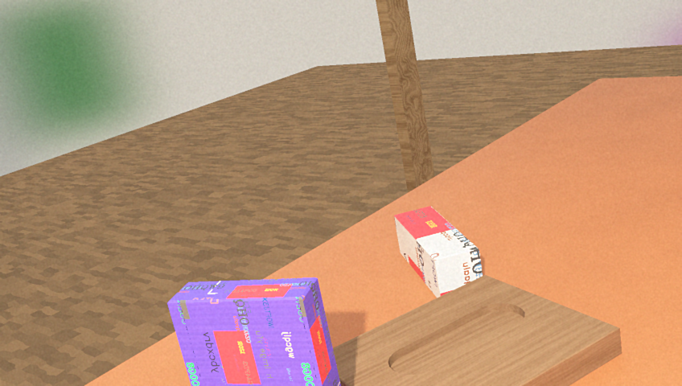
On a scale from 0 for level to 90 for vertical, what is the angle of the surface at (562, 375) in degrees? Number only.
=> 90
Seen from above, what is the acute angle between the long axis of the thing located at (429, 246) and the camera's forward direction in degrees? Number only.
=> 9
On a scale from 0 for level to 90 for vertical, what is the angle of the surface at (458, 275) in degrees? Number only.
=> 90
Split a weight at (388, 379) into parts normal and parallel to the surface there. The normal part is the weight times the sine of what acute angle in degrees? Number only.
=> 90
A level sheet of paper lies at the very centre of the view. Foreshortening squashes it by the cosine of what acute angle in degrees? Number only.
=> 72
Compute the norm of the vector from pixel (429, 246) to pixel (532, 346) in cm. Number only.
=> 10.7
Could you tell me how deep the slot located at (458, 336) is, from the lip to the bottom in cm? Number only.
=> 0.5
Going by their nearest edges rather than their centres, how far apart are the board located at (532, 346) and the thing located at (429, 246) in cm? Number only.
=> 0.5
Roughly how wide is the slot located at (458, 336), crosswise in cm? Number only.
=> 2.6
